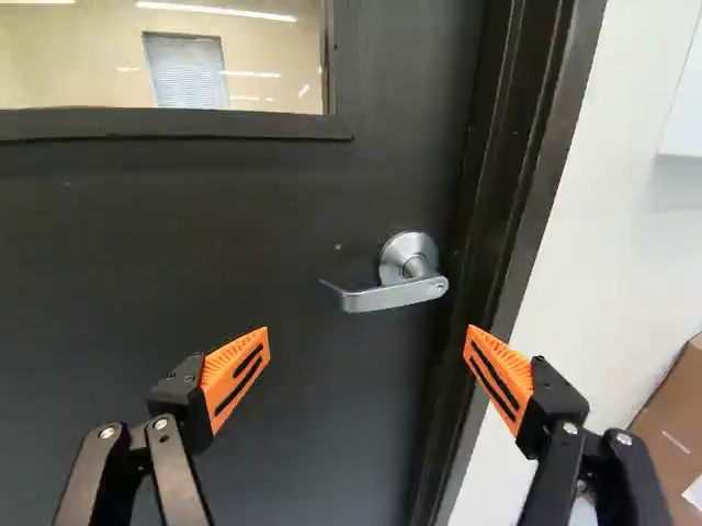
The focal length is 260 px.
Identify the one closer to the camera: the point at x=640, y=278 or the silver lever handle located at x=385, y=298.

the silver lever handle located at x=385, y=298

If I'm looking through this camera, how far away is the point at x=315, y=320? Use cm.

33.1 cm

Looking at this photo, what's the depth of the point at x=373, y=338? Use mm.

377 mm

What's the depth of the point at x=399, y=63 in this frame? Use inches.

9.7 in

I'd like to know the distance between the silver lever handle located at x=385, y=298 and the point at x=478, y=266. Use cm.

13.0 cm

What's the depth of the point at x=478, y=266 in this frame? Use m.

0.315 m

